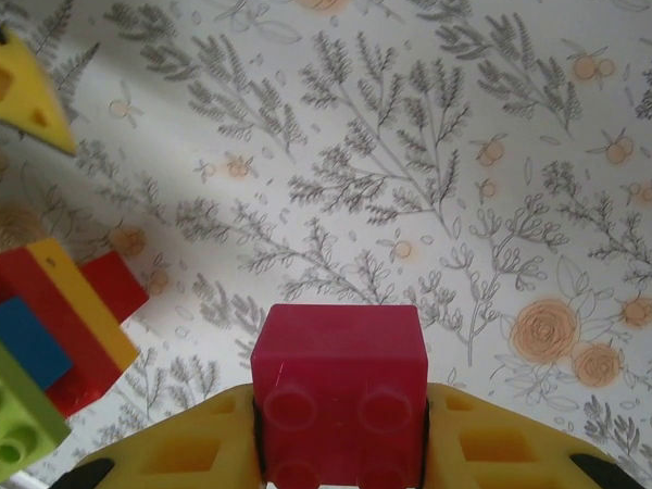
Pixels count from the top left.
### What's the 3D distance the pink brick @ [340, 388] to the spot at [258, 364]?
1. 2.6 centimetres
2. 7.6 centimetres
3. 4.5 centimetres
4. 1.5 centimetres
4

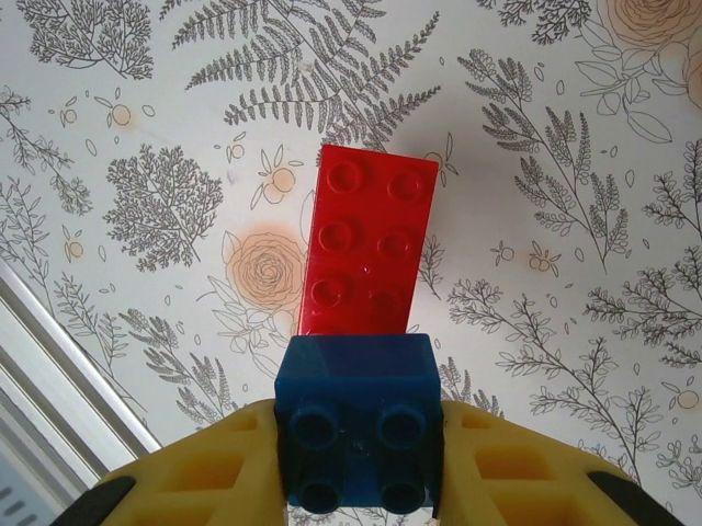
### What's the 3D distance the red oblong brick @ [370, 254] to the blue square brick @ [357, 422]?
1. 15.1 centimetres
2. 5.1 centimetres
3. 8.7 centimetres
2

